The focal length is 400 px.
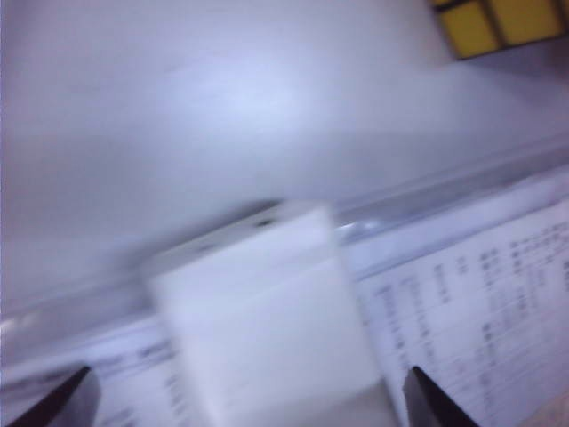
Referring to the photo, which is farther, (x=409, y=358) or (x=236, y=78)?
(x=409, y=358)

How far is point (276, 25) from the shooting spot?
11.0 centimetres

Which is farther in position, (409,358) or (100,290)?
(409,358)

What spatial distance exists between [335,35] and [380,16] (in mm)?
16

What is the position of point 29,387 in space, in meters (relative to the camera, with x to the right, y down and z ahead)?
(-0.061, 0.041, 0.095)

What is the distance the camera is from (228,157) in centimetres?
11.2

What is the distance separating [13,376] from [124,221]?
0.043m

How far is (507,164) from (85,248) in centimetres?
13.5

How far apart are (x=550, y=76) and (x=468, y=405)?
122 millimetres

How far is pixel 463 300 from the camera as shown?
0.140m

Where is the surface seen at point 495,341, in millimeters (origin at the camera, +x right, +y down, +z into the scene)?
(75, 47, 148)

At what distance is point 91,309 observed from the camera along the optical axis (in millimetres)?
100

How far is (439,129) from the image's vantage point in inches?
5.21

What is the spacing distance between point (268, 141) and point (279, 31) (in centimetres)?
3.0

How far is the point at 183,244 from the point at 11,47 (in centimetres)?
6.0

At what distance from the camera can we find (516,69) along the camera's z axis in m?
0.140

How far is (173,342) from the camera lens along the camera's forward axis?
0.105 meters

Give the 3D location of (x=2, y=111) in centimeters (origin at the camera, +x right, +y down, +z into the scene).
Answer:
(-6.6, -2.3, 9.2)

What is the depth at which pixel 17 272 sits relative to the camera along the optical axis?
9.7 cm

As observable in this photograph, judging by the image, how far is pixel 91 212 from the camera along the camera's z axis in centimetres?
10.2
